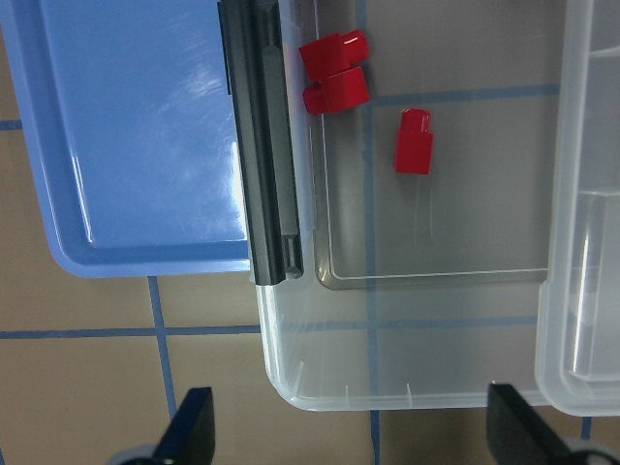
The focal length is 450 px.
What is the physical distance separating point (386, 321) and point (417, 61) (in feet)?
0.872

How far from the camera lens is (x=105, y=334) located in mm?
517

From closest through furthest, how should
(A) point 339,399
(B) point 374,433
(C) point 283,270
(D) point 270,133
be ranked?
(D) point 270,133 → (C) point 283,270 → (A) point 339,399 → (B) point 374,433

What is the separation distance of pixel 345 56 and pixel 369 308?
0.256 m

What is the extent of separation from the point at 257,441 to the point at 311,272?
0.234m

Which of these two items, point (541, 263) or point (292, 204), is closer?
point (292, 204)

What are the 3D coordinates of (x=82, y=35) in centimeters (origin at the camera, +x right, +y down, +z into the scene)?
(-22.1, -19.1, 43.0)

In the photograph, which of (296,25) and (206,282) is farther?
(206,282)

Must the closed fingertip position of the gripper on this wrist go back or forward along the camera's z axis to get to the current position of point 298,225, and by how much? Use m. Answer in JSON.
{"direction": "forward", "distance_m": 0.133}

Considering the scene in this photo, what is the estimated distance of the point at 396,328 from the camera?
49.1 cm

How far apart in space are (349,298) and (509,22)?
1.004 ft

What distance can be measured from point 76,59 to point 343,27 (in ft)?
0.855

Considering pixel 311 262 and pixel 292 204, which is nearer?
pixel 292 204

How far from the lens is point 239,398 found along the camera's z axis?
52.9 cm

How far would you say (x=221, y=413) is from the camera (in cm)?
53.6

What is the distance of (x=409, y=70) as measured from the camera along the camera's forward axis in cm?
42.1

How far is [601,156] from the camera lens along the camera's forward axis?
0.431 m

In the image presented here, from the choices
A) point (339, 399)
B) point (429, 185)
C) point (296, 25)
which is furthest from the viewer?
point (429, 185)

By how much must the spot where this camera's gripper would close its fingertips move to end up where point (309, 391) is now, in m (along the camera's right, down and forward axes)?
(-0.015, 0.058, 0.169)

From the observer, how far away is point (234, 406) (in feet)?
1.748

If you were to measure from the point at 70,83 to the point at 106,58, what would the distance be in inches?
1.79

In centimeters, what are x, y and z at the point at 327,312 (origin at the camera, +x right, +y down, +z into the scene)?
(1.7, 8.5, 49.0)

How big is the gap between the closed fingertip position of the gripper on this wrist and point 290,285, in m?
0.153

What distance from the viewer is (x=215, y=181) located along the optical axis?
0.460m

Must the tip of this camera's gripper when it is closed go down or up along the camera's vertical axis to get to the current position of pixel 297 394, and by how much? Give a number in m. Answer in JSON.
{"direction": "down", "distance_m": 0.059}

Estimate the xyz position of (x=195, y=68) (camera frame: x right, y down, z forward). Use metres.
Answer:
(-0.113, -0.160, 0.432)

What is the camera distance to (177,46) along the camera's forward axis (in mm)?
428
